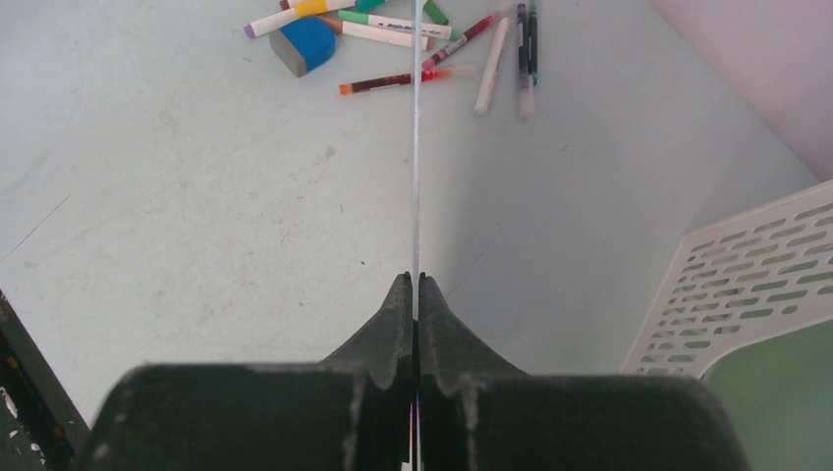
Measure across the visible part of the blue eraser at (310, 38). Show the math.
True size ≈ 5.5 cm
Opposite edges: (280, 58), (329, 27)
Size in pixels = √((329 − 280)² + (58 − 27)²) = 58 px
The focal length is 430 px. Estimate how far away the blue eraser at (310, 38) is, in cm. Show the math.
Distance from the camera = focal length × true size ÷ size in pixels = 430 × 5.5 ÷ 58 = 40.8 cm
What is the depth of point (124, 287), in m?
0.328
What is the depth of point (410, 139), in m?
0.406
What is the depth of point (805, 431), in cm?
21.4
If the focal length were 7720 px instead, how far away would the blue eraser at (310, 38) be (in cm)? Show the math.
Distance from the camera = focal length × true size ÷ size in pixels = 7720 × 5.5 ÷ 58 = 732.1 cm
